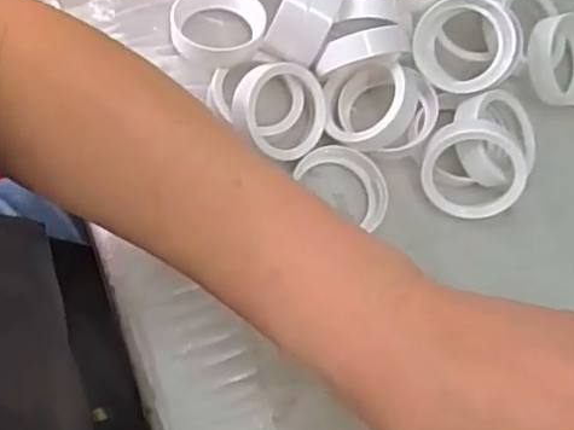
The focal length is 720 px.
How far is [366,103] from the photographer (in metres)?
0.43

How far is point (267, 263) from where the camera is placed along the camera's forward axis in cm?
25.9

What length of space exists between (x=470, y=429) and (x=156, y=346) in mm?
183

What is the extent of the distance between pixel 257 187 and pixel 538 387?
11.2 cm

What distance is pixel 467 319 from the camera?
0.25m

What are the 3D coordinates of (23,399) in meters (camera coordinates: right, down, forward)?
(-0.081, 0.056, 0.215)

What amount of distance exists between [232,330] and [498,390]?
0.550ft

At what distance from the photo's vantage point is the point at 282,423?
36.8 cm

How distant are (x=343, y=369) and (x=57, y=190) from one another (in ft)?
0.43

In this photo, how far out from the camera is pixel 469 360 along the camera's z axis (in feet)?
0.78

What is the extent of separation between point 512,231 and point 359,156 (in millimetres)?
101

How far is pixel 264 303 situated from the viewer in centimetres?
26.3

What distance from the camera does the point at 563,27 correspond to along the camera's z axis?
0.41m

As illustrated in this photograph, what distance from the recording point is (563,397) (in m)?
0.22

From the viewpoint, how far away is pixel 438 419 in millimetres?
237

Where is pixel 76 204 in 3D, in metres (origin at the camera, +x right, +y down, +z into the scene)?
(-0.086, -0.004, 0.284)

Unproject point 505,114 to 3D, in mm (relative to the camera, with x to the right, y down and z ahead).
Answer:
(116, -56, 405)
